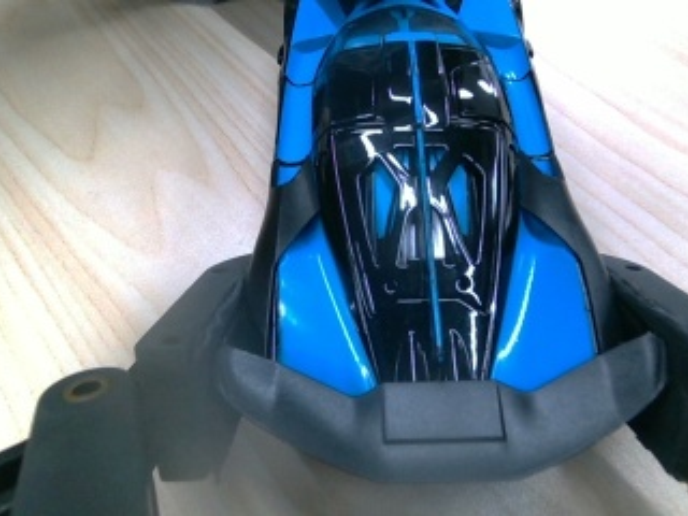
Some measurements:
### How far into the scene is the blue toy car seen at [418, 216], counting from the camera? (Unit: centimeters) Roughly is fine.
7 cm

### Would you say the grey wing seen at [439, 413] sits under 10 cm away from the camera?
yes

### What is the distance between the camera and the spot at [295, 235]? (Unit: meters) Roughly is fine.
0.08 m

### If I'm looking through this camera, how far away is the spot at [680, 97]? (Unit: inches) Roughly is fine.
5 in

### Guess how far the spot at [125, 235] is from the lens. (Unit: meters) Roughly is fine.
0.13 m

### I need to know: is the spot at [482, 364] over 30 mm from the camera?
yes

